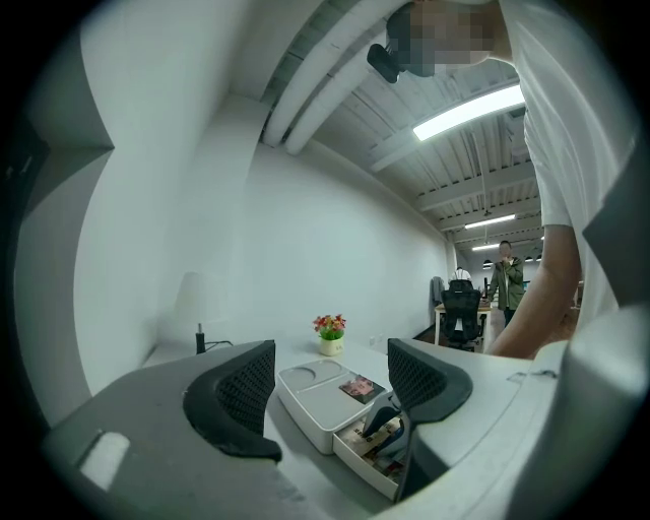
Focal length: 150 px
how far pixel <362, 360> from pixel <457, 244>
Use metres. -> 5.76 m.
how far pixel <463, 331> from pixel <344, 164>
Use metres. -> 2.60 m.
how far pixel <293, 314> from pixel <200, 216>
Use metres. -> 0.95 m.
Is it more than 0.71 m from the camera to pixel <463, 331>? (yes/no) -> Yes.
